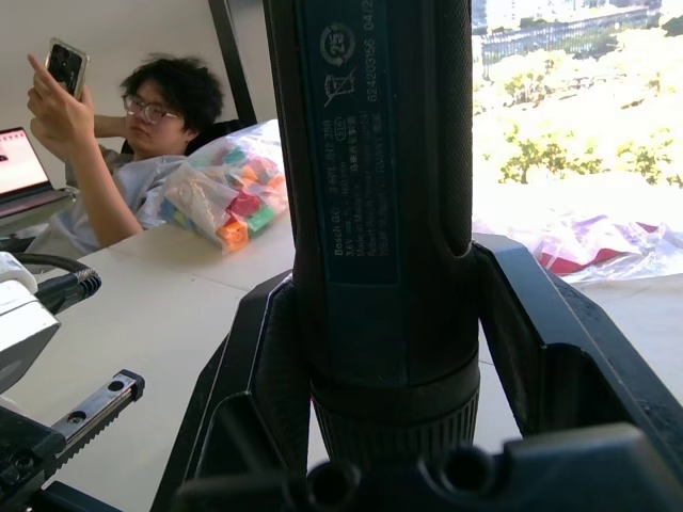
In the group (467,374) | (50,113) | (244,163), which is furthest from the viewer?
(50,113)

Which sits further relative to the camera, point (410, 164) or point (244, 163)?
point (244, 163)

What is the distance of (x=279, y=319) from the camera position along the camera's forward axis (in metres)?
0.076

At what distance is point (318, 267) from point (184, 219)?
1.964 feet

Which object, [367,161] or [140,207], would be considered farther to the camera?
[140,207]

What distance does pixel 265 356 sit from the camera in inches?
2.66

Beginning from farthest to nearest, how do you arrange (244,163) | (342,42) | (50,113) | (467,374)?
1. (50,113)
2. (244,163)
3. (467,374)
4. (342,42)

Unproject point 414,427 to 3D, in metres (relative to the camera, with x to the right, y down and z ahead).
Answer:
(0.014, 0.033, 0.079)

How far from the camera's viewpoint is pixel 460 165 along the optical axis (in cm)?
6.8

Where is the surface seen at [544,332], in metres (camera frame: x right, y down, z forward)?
(0.029, 0.011, 0.059)

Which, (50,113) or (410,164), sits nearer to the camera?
(410,164)

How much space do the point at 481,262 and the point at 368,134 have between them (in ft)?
0.106

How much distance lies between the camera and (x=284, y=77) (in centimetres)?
6.6

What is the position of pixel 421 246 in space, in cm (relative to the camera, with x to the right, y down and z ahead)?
(1.3, -0.1, 6.9)

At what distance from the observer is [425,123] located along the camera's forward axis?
0.063 metres

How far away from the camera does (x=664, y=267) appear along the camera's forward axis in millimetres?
324

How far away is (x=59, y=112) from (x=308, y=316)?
918 mm

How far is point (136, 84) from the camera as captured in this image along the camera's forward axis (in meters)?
0.890

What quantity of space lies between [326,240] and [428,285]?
1.9 centimetres

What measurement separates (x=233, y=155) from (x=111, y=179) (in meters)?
0.384

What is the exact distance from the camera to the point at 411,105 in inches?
2.45

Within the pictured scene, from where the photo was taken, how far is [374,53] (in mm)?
60
